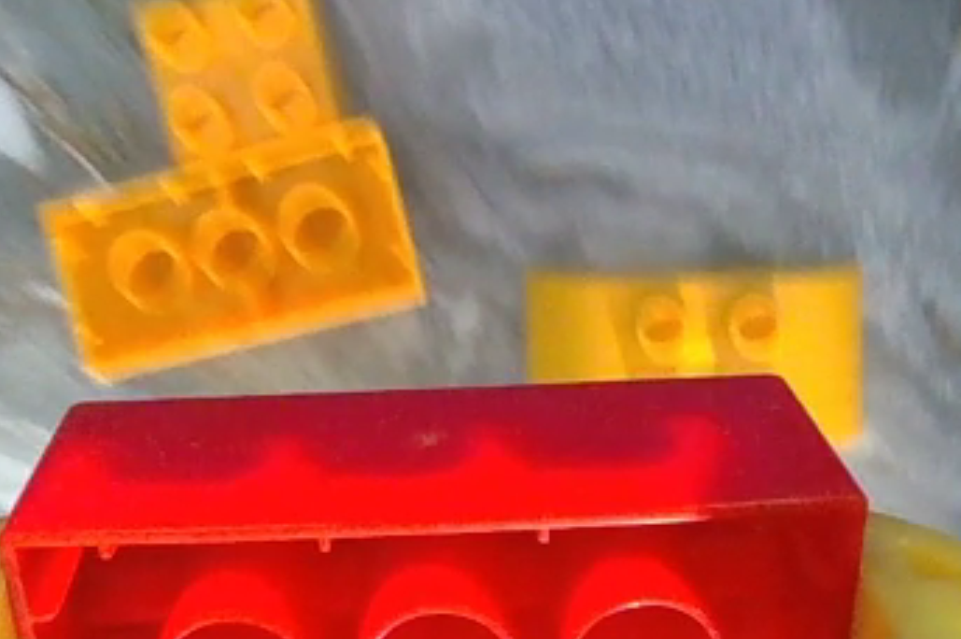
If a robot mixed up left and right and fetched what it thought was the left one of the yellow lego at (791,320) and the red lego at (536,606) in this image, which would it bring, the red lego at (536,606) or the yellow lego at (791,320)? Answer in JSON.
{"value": "the yellow lego"}
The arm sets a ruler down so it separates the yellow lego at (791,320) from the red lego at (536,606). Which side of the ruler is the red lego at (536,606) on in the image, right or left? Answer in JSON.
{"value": "left"}
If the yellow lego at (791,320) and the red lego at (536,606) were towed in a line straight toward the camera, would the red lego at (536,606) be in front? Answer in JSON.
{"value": "yes"}
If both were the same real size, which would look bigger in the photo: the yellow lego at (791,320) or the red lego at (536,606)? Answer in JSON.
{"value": "the red lego"}
